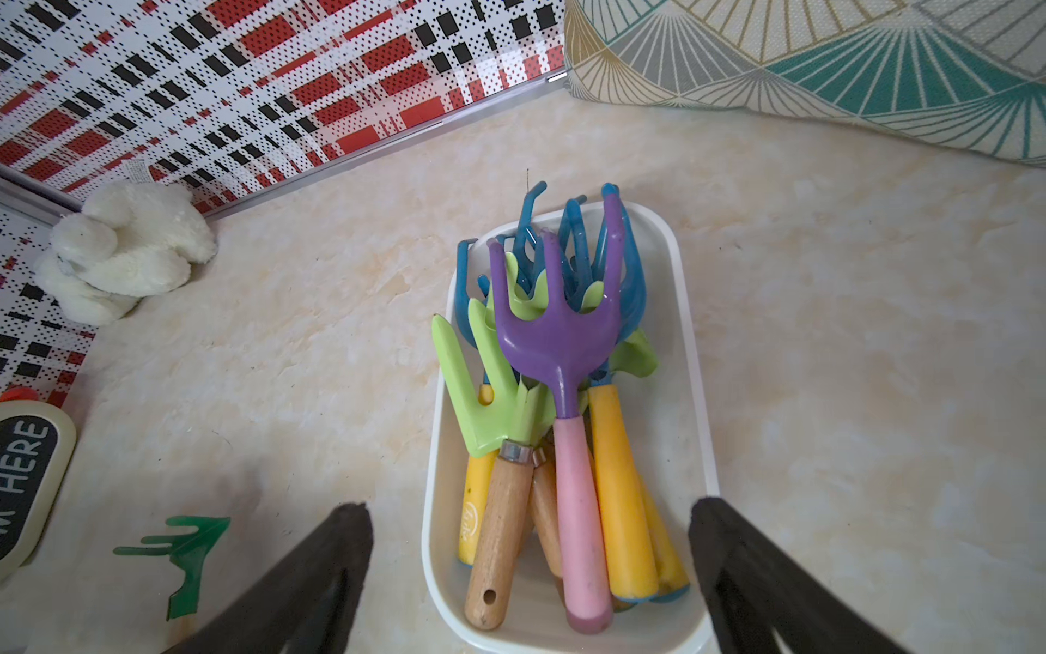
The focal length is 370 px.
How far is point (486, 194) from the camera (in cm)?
40.0
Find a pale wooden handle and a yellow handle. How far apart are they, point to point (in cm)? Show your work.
Pale wooden handle: pixel (510, 480), depth: about 20.3 cm
Yellow handle: pixel (619, 484), depth: about 19.9 cm
Difference in the image plane: about 5.9 cm
Depth difference = 20.3 - 19.9 = 0.4 cm
Distance = sqrt(difference in the image plane^2 + depth difference^2) = sqrt(5.9^2 + 0.4^2) = 5.9 cm
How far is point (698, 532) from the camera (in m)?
0.093
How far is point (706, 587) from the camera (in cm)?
8.9
